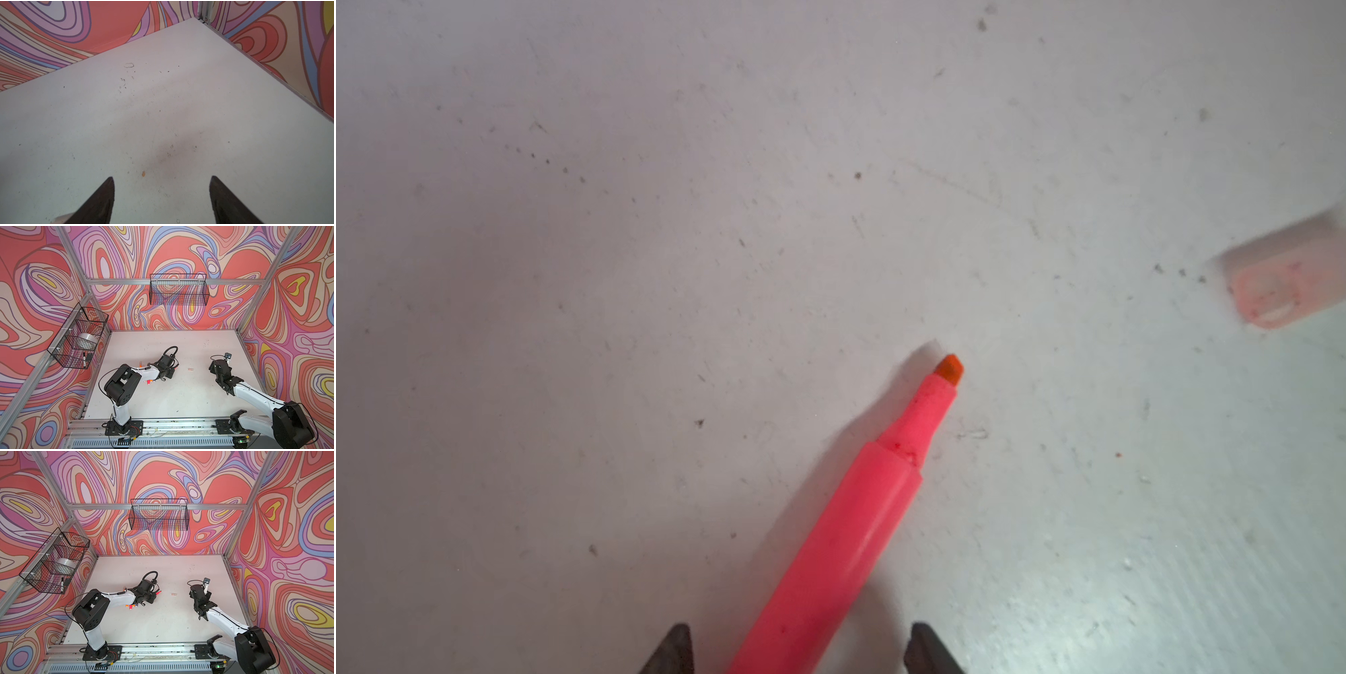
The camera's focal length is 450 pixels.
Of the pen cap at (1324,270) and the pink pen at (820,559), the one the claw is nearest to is the pink pen.
